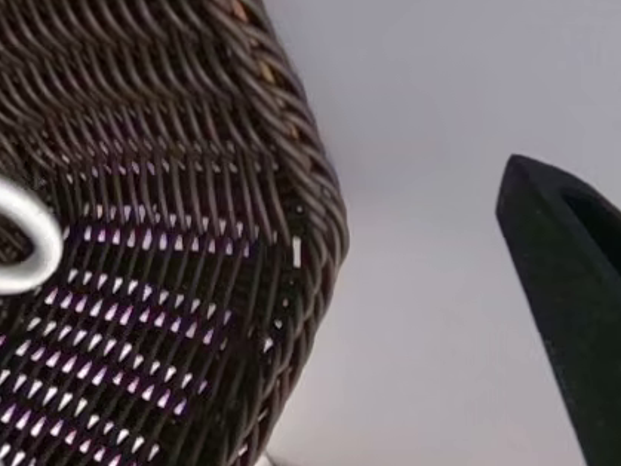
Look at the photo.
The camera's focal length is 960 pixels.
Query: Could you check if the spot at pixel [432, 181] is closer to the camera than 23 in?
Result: Yes.
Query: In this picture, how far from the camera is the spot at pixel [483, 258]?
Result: 11.8 in.
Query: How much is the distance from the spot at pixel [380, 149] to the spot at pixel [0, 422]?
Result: 5.4 in.
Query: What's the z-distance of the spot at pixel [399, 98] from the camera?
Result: 10.3 in.
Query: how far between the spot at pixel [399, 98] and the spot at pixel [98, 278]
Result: 4.4 in.
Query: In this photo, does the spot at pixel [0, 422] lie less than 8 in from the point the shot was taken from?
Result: No.
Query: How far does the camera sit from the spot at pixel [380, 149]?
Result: 11.1 in.
